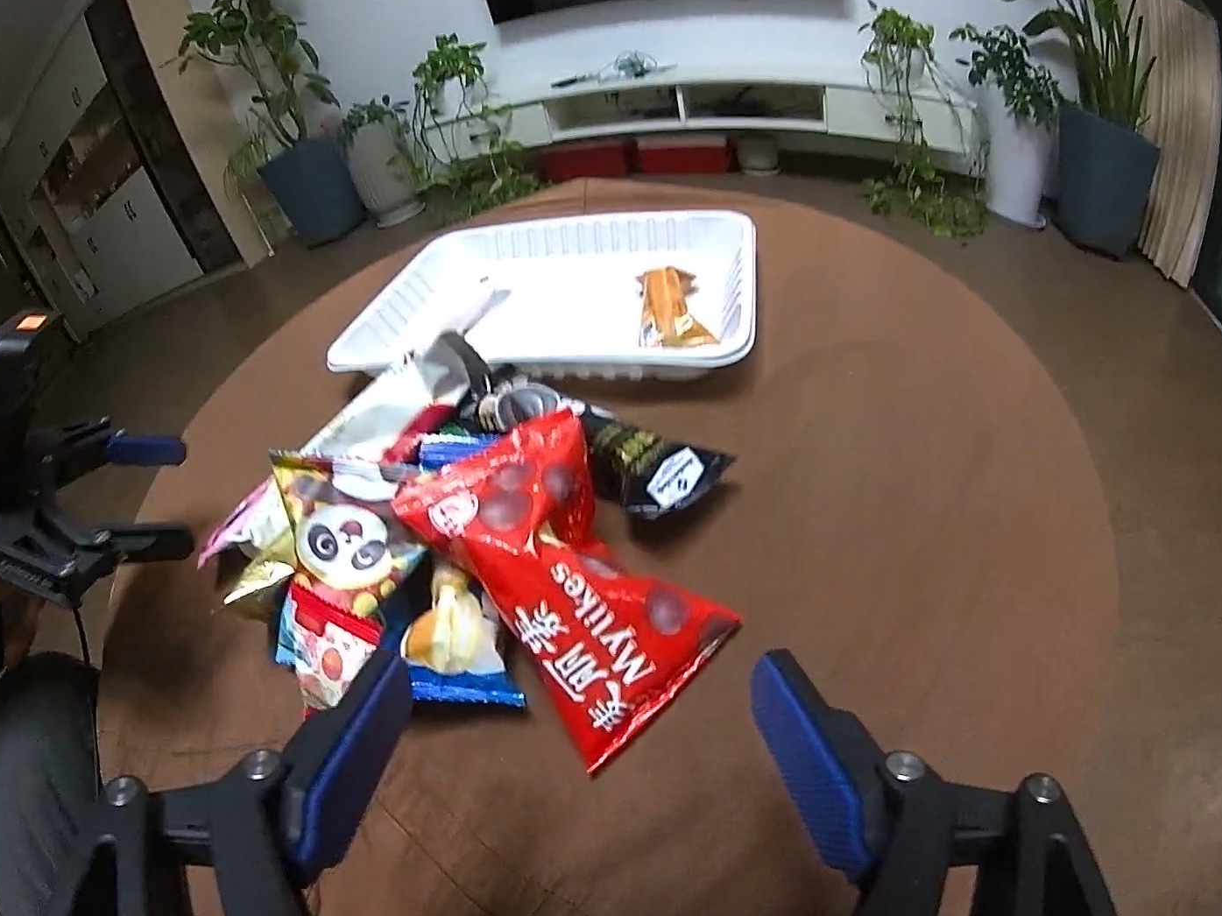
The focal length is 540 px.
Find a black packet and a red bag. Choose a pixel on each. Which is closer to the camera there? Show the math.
Black packet: pixel (652, 475), depth ≈ 22.5 cm
Red bag: pixel (618, 641), depth ≈ 17.8 cm
Comparison: 17.8 < 22.5
Answer: red bag
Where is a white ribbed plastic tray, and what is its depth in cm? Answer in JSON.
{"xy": [559, 285], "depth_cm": 38.8}
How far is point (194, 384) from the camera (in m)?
1.707
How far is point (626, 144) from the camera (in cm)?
172.3
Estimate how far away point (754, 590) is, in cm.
21.3
